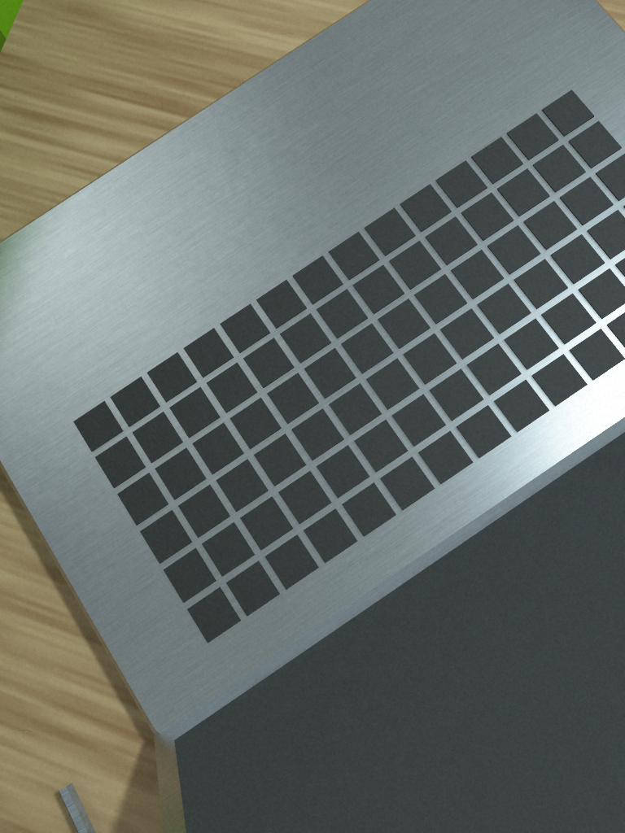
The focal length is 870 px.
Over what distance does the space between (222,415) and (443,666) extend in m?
0.142

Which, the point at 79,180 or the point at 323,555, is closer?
the point at 323,555

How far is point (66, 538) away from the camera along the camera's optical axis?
14.45 inches

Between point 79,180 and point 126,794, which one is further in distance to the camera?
point 79,180

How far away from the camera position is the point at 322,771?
0.281m

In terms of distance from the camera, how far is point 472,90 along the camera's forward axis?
0.392 m

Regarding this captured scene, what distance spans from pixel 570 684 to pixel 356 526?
12.1cm

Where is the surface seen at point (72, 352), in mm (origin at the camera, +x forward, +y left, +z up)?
(384, 106, 28)

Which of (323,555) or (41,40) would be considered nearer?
(323,555)

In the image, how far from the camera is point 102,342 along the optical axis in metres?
0.384

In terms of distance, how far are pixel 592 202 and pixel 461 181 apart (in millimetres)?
56

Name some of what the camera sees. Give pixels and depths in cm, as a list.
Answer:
- laptop (351, 427): 36.4 cm

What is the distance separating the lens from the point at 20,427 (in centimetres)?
38.0

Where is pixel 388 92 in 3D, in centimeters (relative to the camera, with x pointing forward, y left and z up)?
(39.6, -3.5, 14.7)

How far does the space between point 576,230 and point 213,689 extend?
244 millimetres

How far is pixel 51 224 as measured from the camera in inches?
15.70

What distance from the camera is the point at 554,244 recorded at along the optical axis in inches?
14.66

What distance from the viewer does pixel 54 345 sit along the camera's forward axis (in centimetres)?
38.6
